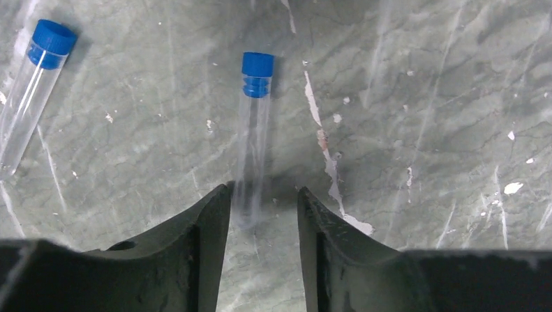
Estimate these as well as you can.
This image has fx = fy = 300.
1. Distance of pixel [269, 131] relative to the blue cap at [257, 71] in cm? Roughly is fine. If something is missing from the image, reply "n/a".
3 centimetres
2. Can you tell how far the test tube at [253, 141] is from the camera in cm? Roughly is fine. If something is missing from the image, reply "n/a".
14 centimetres
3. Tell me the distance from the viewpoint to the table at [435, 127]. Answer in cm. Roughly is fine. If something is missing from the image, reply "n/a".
14 centimetres
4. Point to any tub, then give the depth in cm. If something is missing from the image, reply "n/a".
n/a
